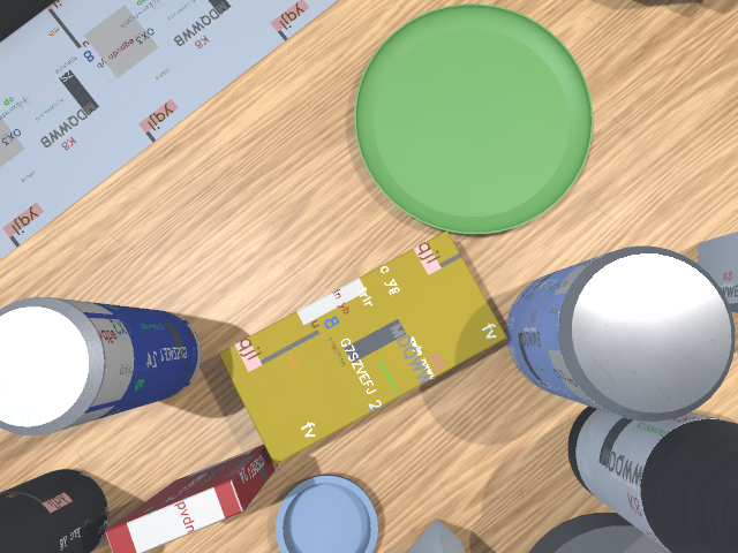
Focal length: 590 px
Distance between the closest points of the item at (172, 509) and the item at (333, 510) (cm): 1.5 centimeters
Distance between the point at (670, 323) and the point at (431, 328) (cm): 11.9 centimeters
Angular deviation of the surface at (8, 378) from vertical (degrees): 90 degrees
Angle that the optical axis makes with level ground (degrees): 84 degrees
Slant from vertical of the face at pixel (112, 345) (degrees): 0 degrees
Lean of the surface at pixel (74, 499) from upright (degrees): 0 degrees
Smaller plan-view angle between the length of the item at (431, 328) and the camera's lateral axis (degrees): 28 degrees
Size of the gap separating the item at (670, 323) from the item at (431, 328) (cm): 0.6 centimeters
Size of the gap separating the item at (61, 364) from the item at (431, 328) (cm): 1.8 centimeters
